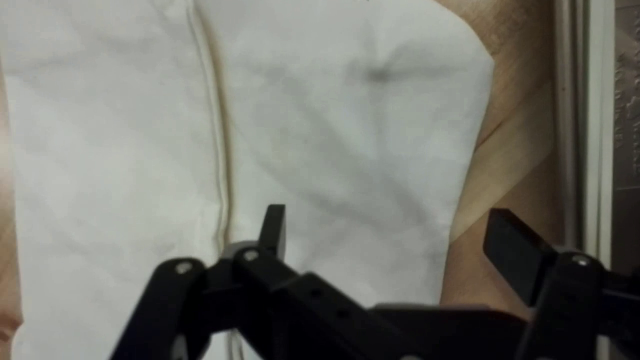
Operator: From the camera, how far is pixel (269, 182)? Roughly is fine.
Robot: 7 in
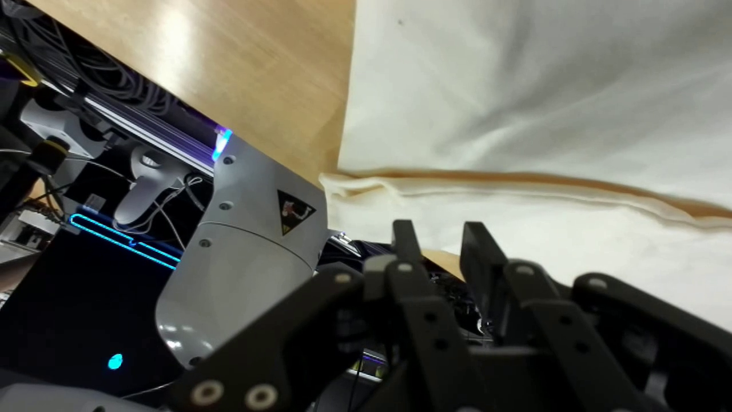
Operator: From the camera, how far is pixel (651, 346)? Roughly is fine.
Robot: 4 in
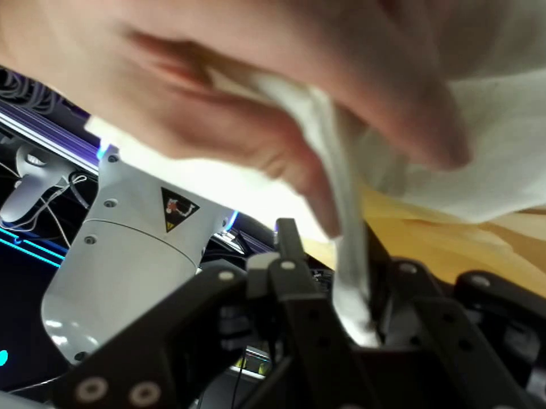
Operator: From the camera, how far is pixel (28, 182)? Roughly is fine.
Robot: 25 in
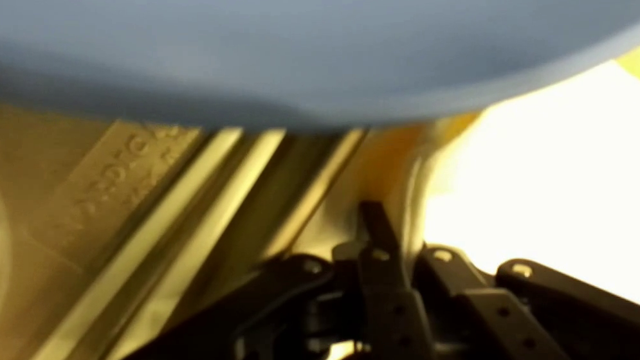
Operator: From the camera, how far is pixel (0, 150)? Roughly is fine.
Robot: 5 in
